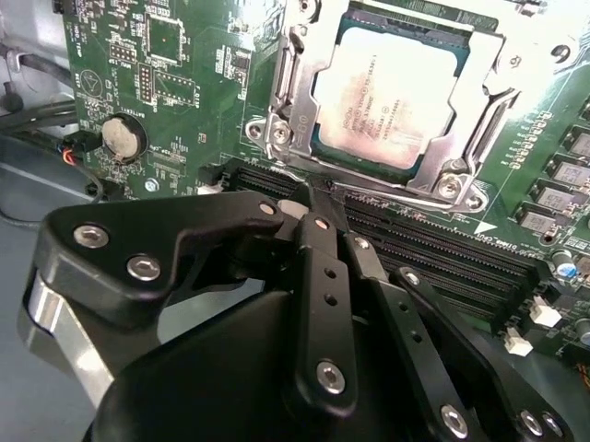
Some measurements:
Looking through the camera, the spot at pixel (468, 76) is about 11.7 cm away.
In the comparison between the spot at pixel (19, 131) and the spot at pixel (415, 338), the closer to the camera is the spot at pixel (415, 338).
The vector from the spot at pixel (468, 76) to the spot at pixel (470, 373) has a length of 9.0 cm.
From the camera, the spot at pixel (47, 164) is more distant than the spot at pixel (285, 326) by 13.9 cm.
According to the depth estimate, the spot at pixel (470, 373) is 9.3 cm from the camera.
